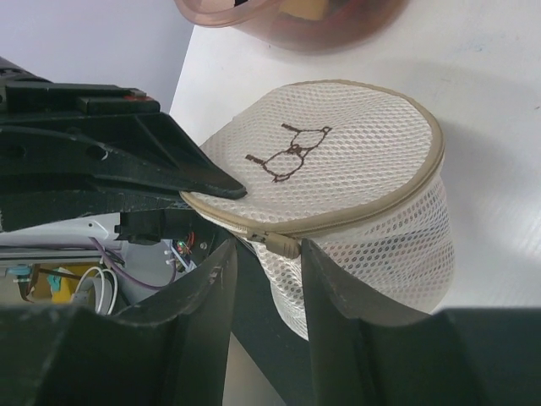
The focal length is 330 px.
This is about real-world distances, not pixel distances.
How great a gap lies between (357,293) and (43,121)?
154 mm

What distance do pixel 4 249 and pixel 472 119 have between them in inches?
36.32

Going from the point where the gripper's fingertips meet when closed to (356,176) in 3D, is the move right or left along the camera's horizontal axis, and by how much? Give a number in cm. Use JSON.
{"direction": "right", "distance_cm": 4.7}

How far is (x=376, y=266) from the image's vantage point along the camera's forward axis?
188 millimetres

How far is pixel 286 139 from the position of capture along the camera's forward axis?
21.5 cm

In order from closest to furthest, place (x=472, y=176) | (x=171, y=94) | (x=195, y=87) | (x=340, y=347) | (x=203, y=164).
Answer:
(x=340, y=347) → (x=203, y=164) → (x=472, y=176) → (x=195, y=87) → (x=171, y=94)

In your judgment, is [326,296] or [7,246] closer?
[326,296]

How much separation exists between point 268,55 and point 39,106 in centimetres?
43.1

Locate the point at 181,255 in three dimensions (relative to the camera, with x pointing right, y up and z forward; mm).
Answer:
(-181, -97, 659)

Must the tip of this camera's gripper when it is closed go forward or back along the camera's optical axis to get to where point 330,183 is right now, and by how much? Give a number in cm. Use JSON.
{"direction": "forward", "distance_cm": 3.0}

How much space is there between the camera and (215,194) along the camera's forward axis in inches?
7.17

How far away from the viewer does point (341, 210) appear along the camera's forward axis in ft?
0.526

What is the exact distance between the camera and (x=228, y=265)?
0.401 ft

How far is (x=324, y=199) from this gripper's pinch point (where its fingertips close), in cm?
4.3

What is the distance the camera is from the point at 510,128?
280mm

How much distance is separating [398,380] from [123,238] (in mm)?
567

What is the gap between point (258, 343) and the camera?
47.7 centimetres

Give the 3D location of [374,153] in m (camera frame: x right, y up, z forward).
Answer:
(0.059, 0.031, 0.189)

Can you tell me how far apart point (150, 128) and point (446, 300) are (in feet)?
0.953

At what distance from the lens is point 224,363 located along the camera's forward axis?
114mm

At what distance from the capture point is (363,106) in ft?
0.720

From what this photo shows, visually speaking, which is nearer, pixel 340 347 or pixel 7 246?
pixel 340 347

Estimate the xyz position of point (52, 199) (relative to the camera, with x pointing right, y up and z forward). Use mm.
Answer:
(-112, 4, 167)

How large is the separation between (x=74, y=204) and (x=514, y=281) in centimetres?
32.5

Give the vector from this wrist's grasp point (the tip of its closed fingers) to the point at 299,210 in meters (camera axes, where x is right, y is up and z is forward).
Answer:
(0.016, 0.016, 0.019)

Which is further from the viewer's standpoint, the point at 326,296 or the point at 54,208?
the point at 54,208

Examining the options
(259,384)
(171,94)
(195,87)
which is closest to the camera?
(259,384)
